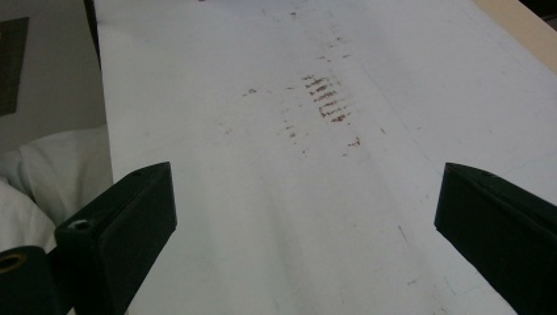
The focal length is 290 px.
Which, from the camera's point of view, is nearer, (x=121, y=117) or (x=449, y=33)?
(x=121, y=117)

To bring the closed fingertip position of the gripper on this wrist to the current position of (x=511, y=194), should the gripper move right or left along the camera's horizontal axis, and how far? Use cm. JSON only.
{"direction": "right", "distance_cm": 5.0}

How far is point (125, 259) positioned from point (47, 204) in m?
0.45

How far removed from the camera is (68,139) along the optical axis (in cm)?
43.8

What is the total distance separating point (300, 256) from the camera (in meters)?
0.24

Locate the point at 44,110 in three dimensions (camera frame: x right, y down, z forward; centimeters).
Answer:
(-92.7, -18.2, 112.2)

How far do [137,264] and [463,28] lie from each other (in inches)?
17.91

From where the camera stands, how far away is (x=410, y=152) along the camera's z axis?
11.29 inches

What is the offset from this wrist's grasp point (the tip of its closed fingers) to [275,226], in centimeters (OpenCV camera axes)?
(-1.1, 5.6, 14.3)

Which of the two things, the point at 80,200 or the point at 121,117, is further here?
the point at 80,200

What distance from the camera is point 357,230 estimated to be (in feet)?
0.83

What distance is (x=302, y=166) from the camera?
0.28m

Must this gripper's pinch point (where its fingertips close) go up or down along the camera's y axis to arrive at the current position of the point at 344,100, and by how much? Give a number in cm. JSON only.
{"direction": "up", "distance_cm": 7.0}

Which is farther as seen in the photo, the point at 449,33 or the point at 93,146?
the point at 93,146

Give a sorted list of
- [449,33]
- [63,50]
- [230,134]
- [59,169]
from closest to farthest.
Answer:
[230,134] → [449,33] → [59,169] → [63,50]

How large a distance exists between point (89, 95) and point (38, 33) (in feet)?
1.70

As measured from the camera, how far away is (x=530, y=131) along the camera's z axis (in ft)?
0.97

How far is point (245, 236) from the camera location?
252 millimetres

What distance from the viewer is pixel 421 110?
0.31 meters

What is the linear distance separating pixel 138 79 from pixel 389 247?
327 millimetres

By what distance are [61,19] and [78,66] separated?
367 mm

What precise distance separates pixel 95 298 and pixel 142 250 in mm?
15

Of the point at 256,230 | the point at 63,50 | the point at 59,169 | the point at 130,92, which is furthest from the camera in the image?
the point at 63,50

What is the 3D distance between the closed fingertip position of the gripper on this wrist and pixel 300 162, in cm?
17.3

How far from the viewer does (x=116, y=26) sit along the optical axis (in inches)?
15.17

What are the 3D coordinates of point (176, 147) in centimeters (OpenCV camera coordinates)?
(-10.5, -1.0, 29.5)

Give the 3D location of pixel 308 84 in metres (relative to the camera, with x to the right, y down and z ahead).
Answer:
(0.035, -0.084, 0.331)
